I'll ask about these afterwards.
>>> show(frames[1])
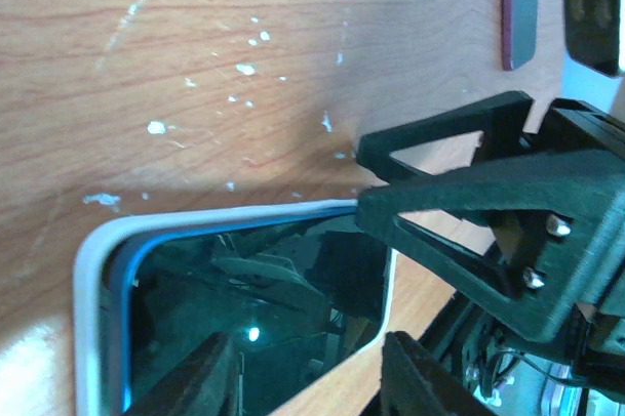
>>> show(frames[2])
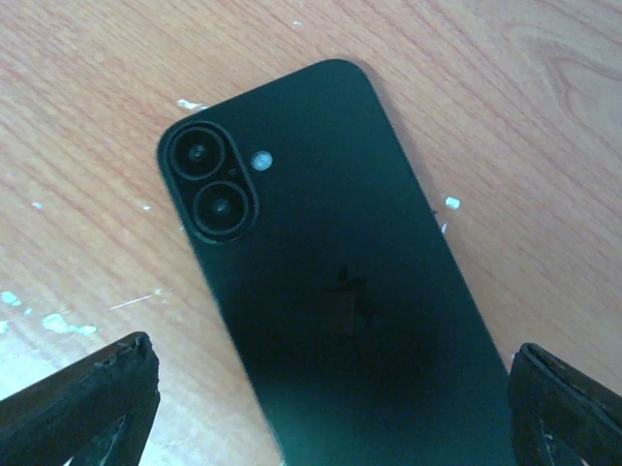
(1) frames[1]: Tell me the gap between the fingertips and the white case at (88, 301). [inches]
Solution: Distance is 2.4 inches.
